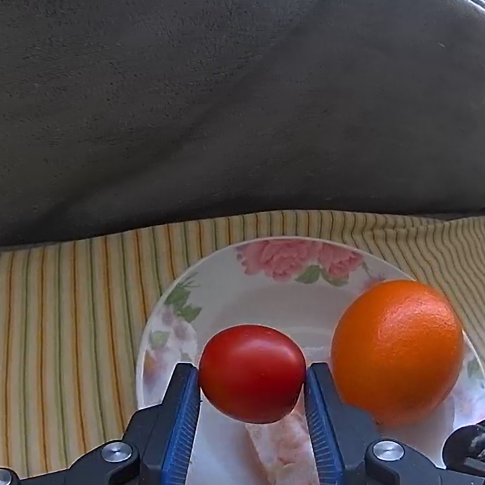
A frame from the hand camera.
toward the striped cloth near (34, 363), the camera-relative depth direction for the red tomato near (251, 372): farther
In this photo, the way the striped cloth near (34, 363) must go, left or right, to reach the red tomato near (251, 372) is right.
